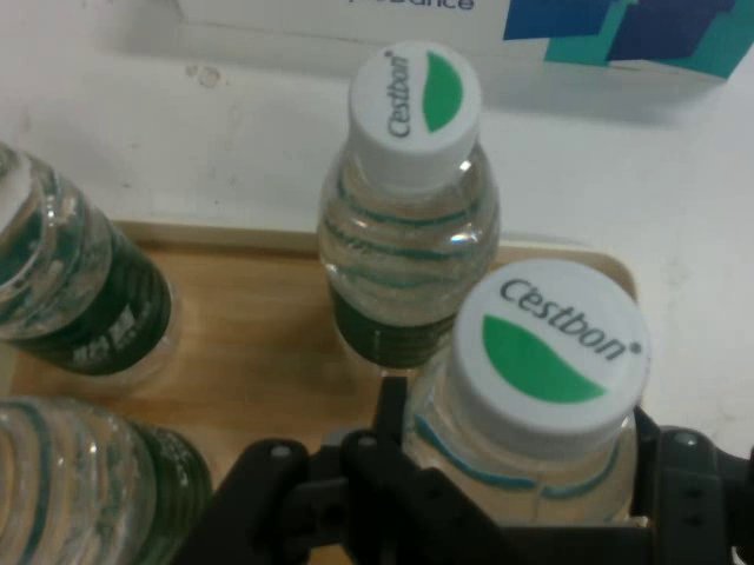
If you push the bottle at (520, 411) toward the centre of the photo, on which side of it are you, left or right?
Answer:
right
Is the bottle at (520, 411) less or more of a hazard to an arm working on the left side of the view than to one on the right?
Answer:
less
